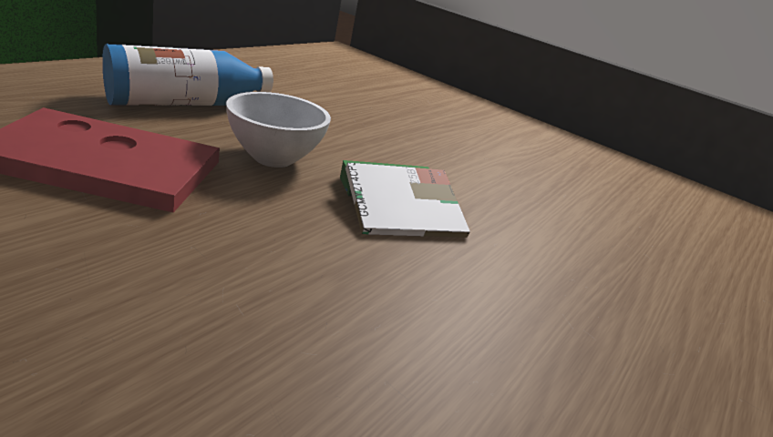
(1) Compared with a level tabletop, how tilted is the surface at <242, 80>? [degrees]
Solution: 77 degrees
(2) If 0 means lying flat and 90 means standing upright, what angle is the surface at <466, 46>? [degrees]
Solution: 90 degrees
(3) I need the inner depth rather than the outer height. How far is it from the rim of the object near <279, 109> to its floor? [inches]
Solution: 2 inches
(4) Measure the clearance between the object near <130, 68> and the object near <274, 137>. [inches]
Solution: 3 inches
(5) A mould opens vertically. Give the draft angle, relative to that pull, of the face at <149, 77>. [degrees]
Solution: 15 degrees
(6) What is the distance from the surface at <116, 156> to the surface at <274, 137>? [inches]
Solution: 5 inches
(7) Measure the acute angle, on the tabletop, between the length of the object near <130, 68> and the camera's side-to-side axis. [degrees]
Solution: 32 degrees
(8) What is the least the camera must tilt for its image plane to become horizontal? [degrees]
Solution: 62 degrees
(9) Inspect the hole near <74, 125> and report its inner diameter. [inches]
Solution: 1 inch
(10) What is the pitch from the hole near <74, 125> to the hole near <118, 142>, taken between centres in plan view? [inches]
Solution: 2 inches
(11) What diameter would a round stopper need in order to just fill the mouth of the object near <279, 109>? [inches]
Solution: 4 inches
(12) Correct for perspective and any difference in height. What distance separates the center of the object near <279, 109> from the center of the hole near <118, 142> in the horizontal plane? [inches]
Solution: 6 inches
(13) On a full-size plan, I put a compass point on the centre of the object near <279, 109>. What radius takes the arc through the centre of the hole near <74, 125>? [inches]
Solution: 7 inches
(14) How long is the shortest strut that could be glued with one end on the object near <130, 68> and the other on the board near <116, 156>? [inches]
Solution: 2 inches
